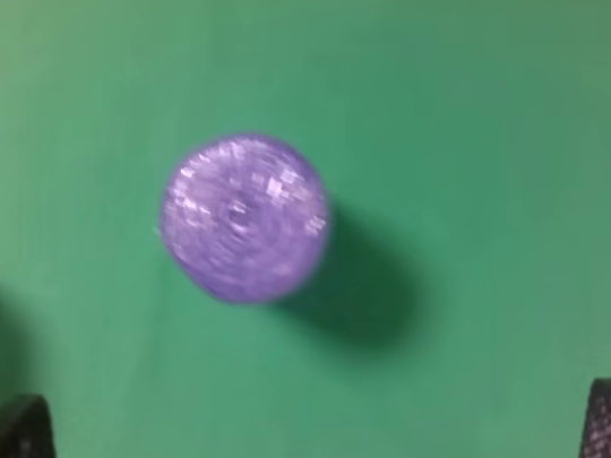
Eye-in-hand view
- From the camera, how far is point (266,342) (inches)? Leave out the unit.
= 14.6
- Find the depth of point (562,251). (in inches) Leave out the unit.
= 15.2
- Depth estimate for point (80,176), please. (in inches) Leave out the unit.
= 14.5
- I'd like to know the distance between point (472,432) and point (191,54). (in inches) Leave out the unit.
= 10.1
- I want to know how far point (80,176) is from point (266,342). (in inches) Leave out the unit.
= 5.2
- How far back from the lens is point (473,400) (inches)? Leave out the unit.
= 14.9
